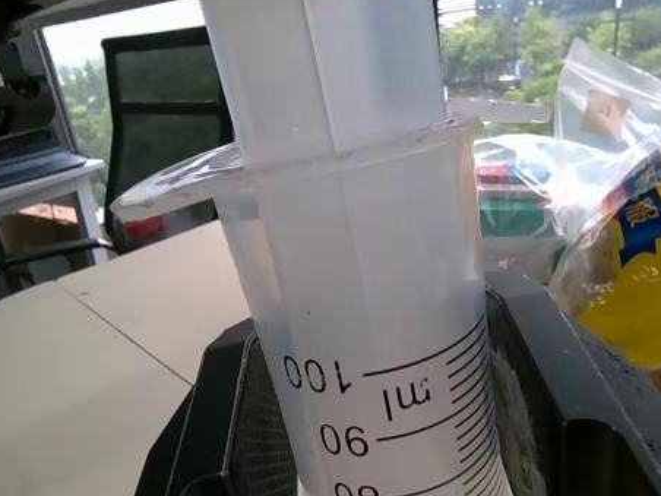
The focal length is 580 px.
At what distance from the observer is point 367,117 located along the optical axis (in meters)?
0.067

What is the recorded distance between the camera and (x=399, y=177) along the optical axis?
2.66 inches

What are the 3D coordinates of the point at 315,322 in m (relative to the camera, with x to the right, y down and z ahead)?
(-0.002, 0.009, 0.073)

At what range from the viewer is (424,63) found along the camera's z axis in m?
0.070

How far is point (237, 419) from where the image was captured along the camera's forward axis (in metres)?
0.070

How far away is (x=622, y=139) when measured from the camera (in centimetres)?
37.2

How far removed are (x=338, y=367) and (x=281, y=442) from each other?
0.019 m

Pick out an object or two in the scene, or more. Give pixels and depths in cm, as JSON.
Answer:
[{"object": "graduated barrel", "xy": [379, 373], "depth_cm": 7.3}]

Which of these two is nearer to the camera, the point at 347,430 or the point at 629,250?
the point at 347,430

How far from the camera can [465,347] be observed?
77mm

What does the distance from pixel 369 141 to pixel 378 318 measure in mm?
21

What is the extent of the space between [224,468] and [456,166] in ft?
0.145

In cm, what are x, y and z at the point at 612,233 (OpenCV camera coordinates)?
(15.0, -0.8, 31.4)

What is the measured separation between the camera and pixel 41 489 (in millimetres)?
286

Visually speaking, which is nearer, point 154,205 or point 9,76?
point 154,205

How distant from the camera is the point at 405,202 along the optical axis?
0.225 feet

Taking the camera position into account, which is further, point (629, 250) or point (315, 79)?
point (629, 250)

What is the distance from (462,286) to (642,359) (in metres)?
0.264
